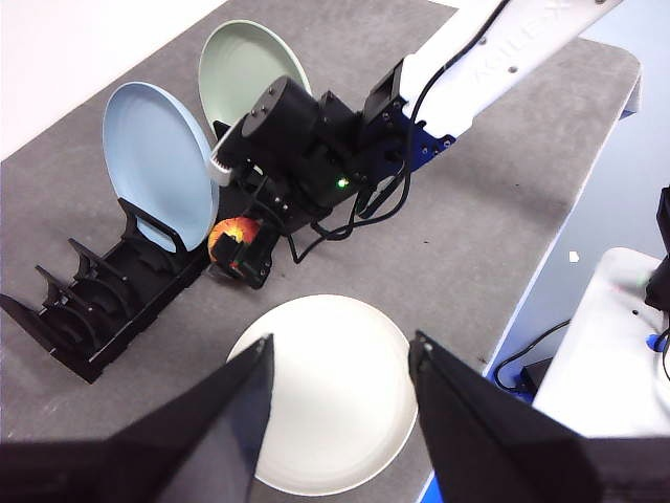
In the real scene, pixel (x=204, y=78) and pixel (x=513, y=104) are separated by 45.9 cm, point to point.
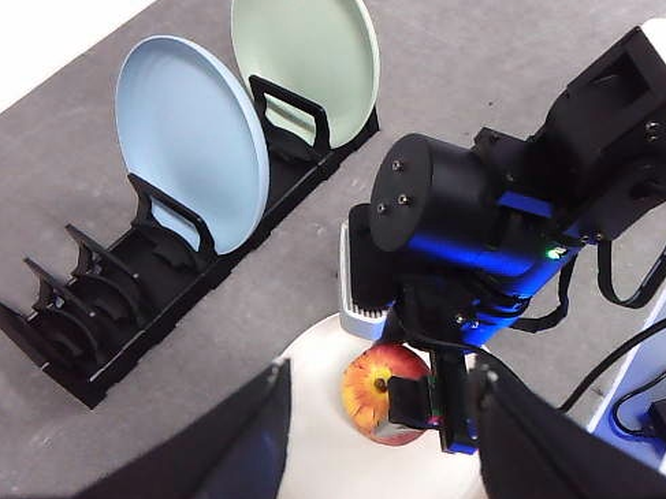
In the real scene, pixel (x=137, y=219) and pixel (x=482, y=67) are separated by 42.5 cm, point to point.
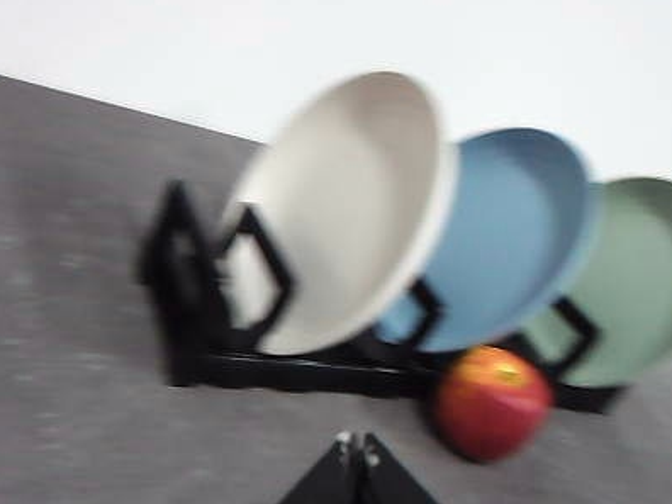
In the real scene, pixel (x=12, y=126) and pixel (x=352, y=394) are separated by 36.4 cm, point to point.
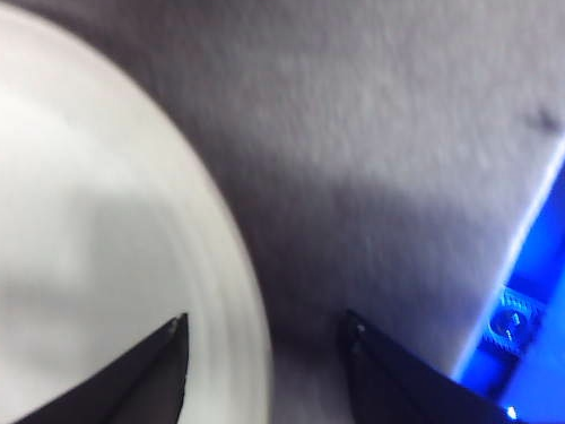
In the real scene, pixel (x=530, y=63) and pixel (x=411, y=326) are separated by 6.9 cm, point to point.
